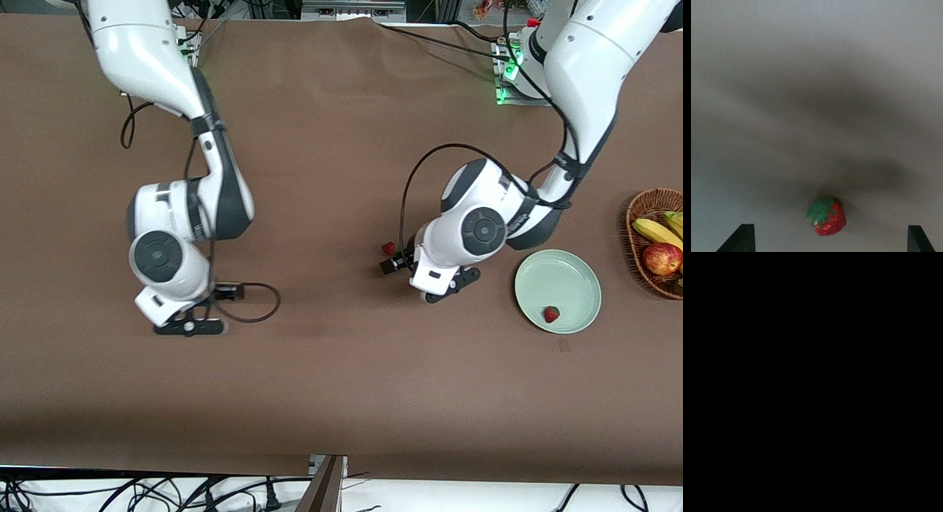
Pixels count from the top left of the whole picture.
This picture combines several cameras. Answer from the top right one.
Lateral offset, tool tip to the strawberry at (827,216)? Use mm.
=> Left by 7 mm.
How far must you still advance to be level with the strawberry at (827,216)? Use mm.
=> Approximately 48 mm.
